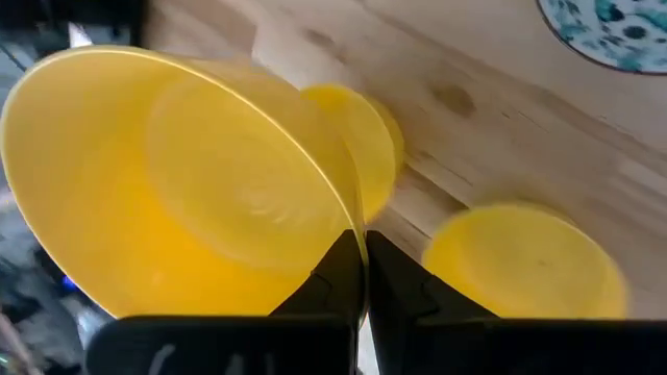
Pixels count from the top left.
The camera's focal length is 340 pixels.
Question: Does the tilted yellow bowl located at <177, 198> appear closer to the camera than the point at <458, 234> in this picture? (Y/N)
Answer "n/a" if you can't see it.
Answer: Y

